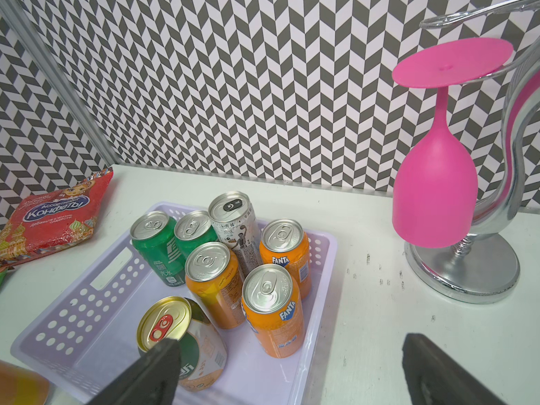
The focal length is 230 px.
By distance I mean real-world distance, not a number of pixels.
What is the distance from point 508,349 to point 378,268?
6.59 inches

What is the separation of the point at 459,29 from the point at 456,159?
0.801 ft

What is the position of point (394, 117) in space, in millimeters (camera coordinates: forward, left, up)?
(418, -227, 144)

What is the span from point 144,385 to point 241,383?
0.866 ft

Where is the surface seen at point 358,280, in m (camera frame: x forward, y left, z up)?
(0.358, -0.141, -0.116)

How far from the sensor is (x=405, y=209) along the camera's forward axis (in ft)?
0.825

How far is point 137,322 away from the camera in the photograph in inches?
14.18

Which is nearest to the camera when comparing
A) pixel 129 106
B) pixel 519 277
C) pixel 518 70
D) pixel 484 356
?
pixel 518 70

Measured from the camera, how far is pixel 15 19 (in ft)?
1.816

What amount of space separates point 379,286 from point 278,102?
368mm

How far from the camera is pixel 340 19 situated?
0.369m

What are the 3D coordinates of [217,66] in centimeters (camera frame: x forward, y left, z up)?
(47.6, 10.3, 25.4)

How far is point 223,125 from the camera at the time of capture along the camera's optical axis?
0.552 meters

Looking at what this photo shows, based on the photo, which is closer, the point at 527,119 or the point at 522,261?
the point at 527,119

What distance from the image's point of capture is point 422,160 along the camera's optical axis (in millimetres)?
223

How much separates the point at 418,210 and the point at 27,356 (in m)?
0.477

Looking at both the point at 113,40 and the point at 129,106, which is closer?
the point at 113,40

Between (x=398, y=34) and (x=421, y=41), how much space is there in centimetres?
3.5

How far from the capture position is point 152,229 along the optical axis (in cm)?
33.3

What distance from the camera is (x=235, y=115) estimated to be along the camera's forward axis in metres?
0.526

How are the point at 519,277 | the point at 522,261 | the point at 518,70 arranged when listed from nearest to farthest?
the point at 518,70 → the point at 519,277 → the point at 522,261

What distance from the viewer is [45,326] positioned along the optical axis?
30.4 cm
